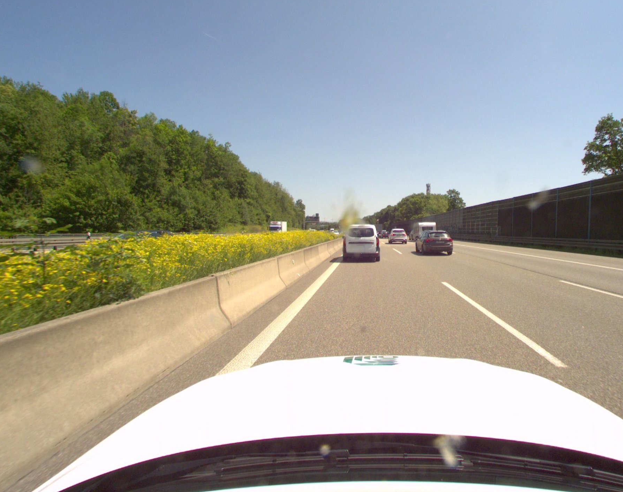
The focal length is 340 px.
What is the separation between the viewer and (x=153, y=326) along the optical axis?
4.02 m

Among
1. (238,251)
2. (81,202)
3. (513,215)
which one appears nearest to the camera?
(238,251)

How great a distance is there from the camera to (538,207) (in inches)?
1079

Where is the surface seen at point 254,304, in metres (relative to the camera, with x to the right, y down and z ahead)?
(-1.02, 1.07, 6.74)

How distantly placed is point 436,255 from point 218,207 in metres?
56.0

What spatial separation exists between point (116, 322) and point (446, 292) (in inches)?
260

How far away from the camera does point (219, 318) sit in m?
5.35

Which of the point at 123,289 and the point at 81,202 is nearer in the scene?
the point at 123,289

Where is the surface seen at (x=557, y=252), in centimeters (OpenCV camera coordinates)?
(1590, 47, 1961)

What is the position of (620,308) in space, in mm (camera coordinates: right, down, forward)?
(5813, 1182, 5594)

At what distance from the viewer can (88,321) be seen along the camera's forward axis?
3.25 meters

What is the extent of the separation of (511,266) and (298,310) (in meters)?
10.2

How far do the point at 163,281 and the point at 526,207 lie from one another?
111 feet

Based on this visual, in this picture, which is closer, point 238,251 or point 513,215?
point 238,251

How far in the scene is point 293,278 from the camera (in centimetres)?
996

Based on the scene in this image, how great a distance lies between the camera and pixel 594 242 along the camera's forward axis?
2005 centimetres

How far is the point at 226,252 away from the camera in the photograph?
22.9 ft

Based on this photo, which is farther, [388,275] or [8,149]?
[8,149]

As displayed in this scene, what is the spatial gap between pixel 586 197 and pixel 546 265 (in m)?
13.5

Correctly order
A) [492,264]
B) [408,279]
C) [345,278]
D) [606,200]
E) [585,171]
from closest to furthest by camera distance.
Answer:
[408,279] < [345,278] < [492,264] < [606,200] < [585,171]

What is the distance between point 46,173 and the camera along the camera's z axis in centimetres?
4594

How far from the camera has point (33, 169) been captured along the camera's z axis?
143 feet

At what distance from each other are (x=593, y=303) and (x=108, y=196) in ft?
144
